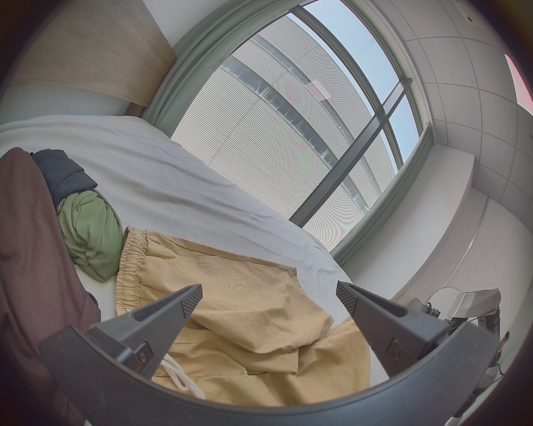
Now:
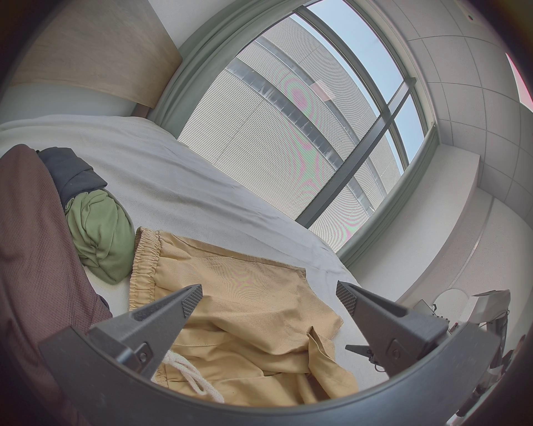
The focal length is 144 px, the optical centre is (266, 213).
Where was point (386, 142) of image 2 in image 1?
[380, 141]
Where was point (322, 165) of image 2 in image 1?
[317, 164]
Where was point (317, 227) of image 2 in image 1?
[311, 225]
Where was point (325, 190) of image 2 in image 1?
[319, 189]
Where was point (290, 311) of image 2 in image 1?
[276, 310]
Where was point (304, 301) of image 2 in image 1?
[293, 300]
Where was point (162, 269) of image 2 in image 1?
[147, 268]
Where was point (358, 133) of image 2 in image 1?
[353, 132]
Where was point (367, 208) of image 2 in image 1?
[362, 207]
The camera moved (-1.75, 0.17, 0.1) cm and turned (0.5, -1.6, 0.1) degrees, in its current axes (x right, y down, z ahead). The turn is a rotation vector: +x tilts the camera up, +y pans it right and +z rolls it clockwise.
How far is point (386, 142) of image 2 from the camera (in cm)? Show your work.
Same point in image 1: (380, 141)
Lens distortion: too large to triangulate
Depth by eye ~ 126.8 cm
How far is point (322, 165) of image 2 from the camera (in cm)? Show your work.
Same point in image 1: (317, 164)
Lens distortion: small
Without the rotation = (317, 164) rotated by (-0.5, 1.6, -0.1) degrees = (321, 165)
Disparity in x = 321 - 322 = -1 px, too small to triangulate
Depth by eye ~ 132.1 cm
